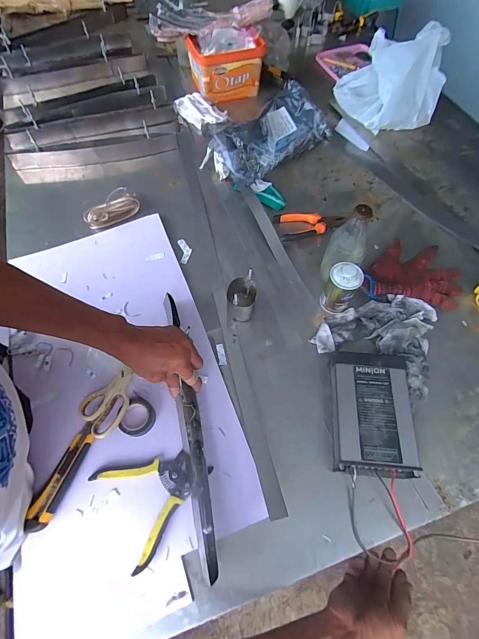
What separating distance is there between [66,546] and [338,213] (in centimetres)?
74.9

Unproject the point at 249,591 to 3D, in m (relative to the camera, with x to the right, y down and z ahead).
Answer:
(0.012, 0.352, 0.424)

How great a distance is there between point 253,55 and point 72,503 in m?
1.053

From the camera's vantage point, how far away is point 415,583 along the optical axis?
1049 mm

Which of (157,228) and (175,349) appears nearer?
(175,349)

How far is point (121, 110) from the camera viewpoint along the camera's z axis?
0.867 metres

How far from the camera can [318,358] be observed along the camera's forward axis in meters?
0.574

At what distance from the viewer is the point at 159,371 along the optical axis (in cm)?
44.4

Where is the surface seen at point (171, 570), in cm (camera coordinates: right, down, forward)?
(-9.0, 33.1, 43.3)

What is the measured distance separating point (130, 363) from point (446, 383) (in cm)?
51.1

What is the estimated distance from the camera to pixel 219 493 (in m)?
0.473

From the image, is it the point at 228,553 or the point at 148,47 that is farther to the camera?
the point at 148,47

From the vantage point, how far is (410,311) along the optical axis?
1.984ft

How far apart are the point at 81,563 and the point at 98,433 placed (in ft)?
0.539

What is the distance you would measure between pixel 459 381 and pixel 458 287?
0.193 meters

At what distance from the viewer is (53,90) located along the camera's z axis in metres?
0.976

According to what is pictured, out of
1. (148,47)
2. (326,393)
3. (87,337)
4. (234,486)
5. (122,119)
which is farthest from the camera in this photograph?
(148,47)

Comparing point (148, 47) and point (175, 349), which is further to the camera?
point (148, 47)

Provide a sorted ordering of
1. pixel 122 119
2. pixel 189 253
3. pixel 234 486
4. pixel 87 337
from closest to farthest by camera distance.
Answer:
1. pixel 87 337
2. pixel 234 486
3. pixel 189 253
4. pixel 122 119

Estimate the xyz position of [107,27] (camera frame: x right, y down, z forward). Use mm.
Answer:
(-476, -1053, 1184)

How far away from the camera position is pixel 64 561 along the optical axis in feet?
1.446

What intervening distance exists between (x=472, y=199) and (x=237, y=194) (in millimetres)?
536

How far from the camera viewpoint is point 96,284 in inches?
25.37
